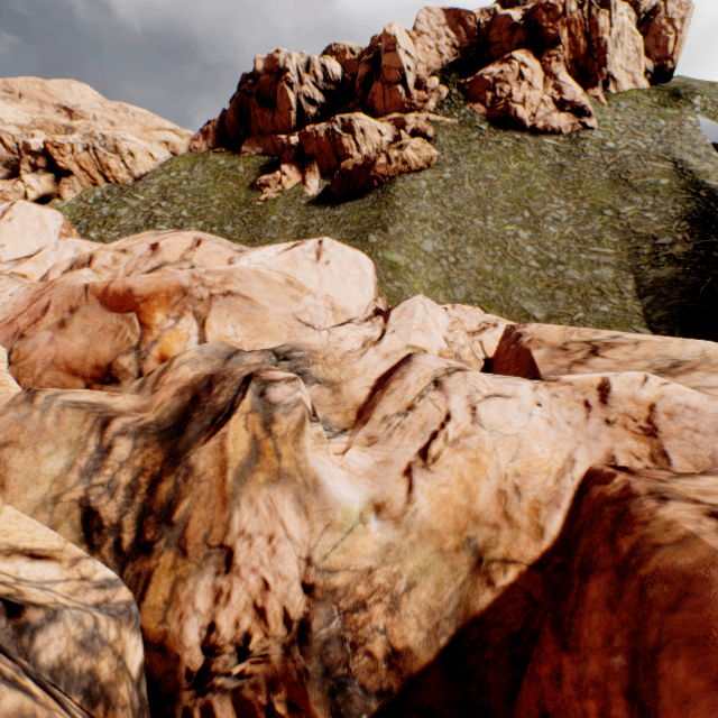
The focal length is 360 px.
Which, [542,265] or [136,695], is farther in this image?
[542,265]

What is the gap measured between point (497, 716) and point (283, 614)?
3289 millimetres

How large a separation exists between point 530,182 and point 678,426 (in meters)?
37.1

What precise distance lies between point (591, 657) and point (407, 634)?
94.3 inches

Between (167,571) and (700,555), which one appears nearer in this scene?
(700,555)

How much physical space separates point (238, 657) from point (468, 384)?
250 inches

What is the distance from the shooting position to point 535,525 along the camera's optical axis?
5.79 m

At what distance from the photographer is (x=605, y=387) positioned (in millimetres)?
7727

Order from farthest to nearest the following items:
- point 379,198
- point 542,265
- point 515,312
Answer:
point 379,198
point 542,265
point 515,312

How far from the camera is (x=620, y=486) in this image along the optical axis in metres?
5.71

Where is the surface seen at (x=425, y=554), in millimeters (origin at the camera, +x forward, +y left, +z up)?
(5820, -1082, -3174)

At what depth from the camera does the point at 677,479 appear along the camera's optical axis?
5836 millimetres

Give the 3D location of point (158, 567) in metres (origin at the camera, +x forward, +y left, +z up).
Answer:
(5.61, 3.13, -3.25)

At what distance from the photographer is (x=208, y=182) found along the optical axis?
45.4 meters

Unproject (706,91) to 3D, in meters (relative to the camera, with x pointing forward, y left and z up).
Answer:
(48.56, -46.97, 36.19)

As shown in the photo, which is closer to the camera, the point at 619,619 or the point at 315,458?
the point at 619,619

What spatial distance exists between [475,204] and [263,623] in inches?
1420

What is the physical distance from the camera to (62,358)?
8.51 m

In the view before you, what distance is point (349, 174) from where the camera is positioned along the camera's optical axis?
36500 mm

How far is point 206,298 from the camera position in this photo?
9.05 m

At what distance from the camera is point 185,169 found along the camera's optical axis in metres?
47.3

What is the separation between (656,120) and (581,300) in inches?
1388

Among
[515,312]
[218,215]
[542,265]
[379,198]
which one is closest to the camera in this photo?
[515,312]
